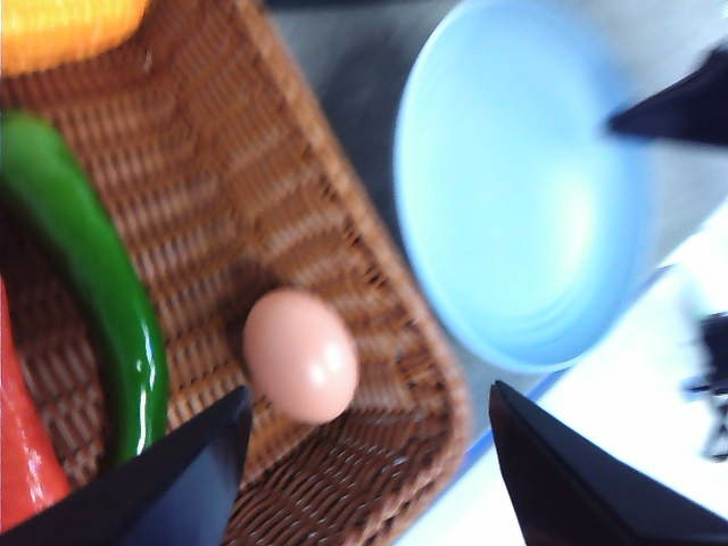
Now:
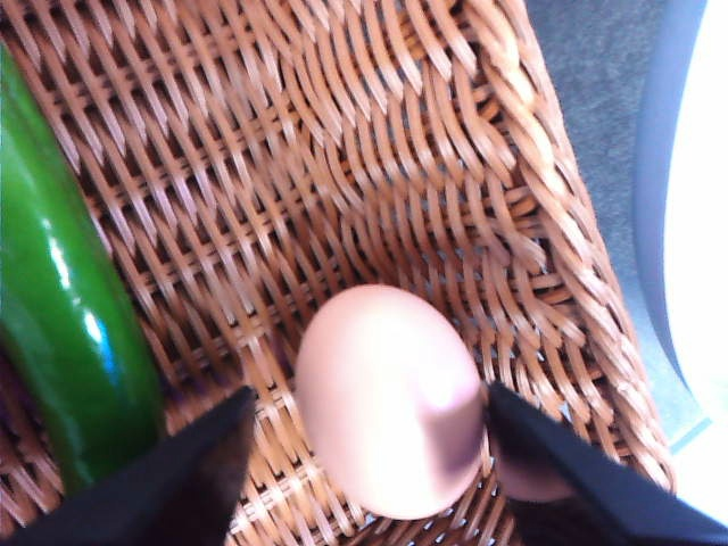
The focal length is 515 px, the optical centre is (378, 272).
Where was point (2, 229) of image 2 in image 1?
[110, 246]
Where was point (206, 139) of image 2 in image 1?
[192, 218]
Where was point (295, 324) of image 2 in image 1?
[245, 321]
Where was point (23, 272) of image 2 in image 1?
[117, 267]
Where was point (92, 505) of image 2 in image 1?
on the gripper
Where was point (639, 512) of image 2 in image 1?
on the gripper
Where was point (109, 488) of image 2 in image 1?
on the gripper
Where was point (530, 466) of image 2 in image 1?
on the gripper
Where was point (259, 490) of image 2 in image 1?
hidden
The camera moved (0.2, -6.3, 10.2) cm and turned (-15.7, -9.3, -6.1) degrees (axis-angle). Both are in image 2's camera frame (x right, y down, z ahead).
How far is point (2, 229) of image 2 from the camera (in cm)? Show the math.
Match in image 1: (110, 246)
Lens distortion: small
With the camera's turn undone = (110, 246) rotated by (15.7, 9.3, 6.1) degrees = (209, 81)
Parallax in x = 209 - 2 = 207 px
Pixels from centre = 209 - 378 = -169 px
Depth = (focal length × move right - pixels from centre × move ahead) / parallax = (515 × 0.2 - (-169) × 10.2) / 207 = (103 - (-1723.8)) / 207 = 1826.8 / 207 = 8.8 cm
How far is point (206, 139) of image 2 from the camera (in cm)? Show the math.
Match in image 1: (192, 218)
Lens distortion: small
With the camera's turn undone = (192, 218) rotated by (15.7, 9.3, 6.1) degrees = (287, 57)
Parallax in y = 57 - 139 = -82 px
Pixels from centre = 57 - 272 = -215 px
Depth = (focal length × move down - pixels from centre × move ahead) / parallax = (515 × (-6.3) - (-215) × 10.2) / (-82) = (-3244.5 - (-2193)) / (-82) = -1051.5 / (-82) = 12.8 cm
